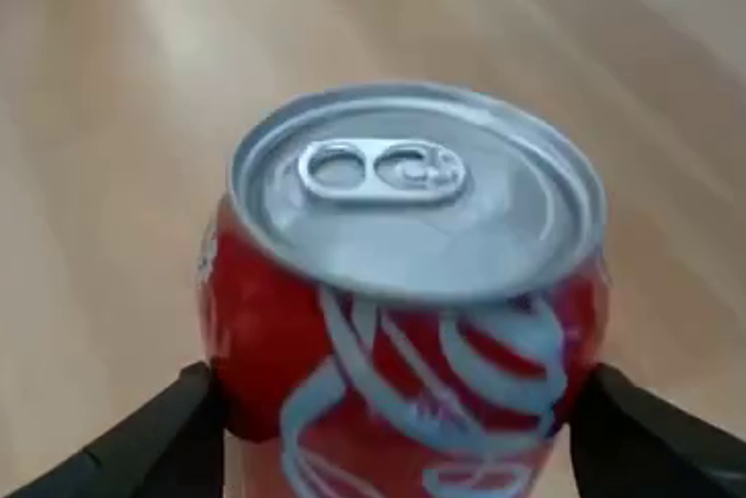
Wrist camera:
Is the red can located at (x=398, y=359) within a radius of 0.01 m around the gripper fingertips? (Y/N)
N

